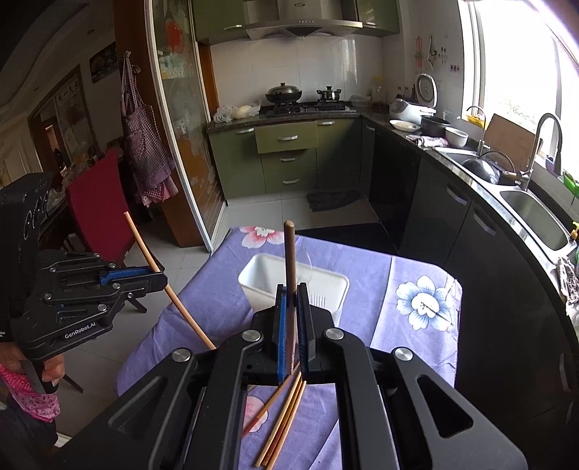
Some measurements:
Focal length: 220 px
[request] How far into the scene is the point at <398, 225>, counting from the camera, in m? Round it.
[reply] 1.34 m
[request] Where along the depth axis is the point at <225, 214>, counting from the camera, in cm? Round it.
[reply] 202 cm
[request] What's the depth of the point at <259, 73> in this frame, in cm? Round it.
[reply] 172 cm
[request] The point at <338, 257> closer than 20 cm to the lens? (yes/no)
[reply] no
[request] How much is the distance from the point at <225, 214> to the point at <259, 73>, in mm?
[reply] 1444 mm
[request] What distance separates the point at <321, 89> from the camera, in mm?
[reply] 1856 mm
